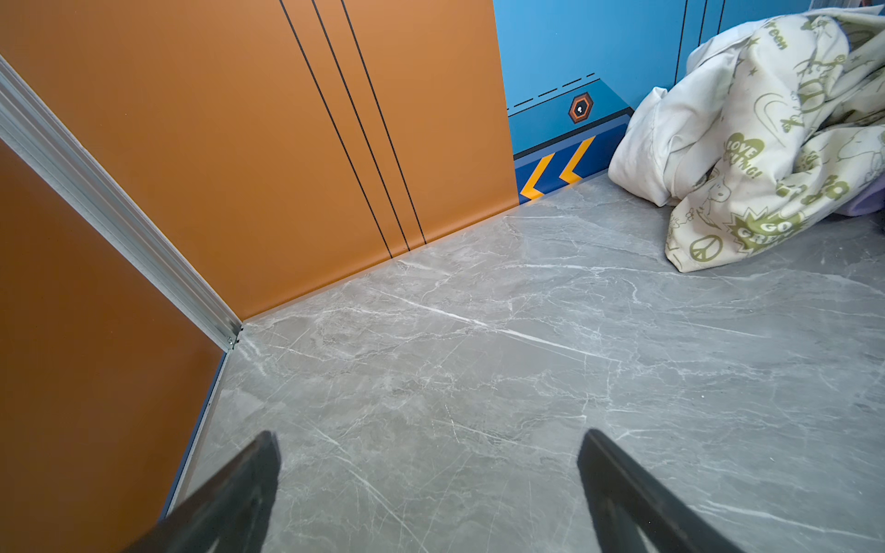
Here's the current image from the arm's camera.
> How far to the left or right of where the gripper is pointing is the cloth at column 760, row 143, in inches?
12.6in right
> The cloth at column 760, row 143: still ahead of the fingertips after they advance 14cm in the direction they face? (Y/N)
Y
